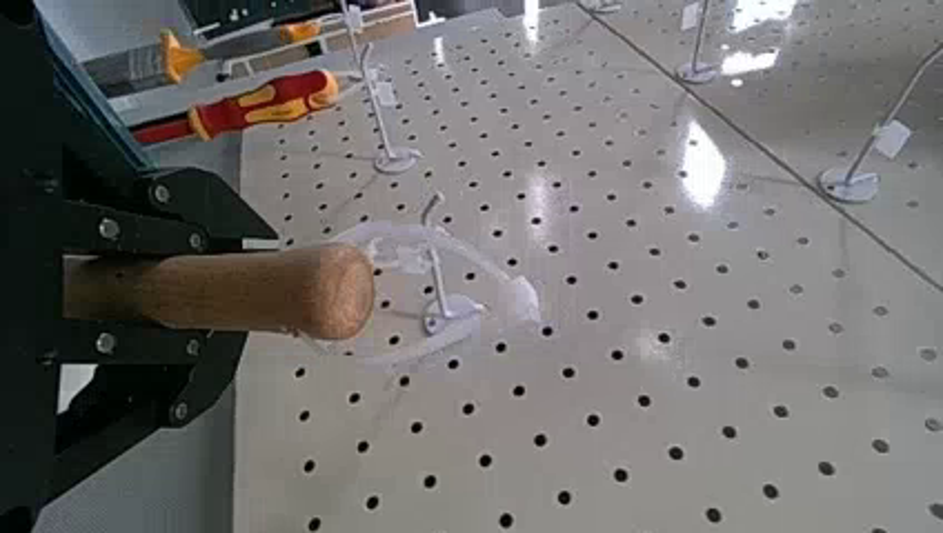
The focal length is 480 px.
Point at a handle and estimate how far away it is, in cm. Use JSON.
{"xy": [292, 94], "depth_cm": 32.9}
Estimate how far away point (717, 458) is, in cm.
22.5
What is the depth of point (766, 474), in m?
0.218
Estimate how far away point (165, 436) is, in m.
0.299
